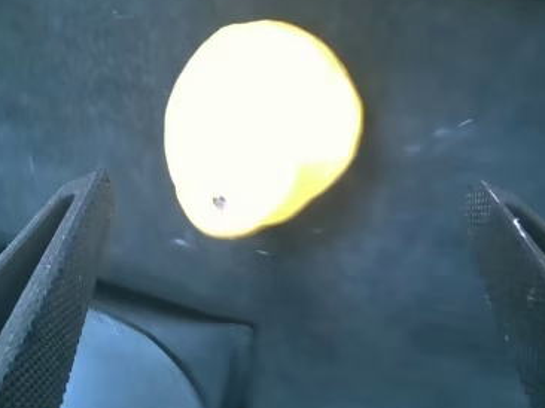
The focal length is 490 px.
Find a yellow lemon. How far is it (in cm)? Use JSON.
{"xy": [261, 121], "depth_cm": 13.6}
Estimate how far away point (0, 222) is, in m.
0.224
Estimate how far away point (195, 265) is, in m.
0.223
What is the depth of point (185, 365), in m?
0.213
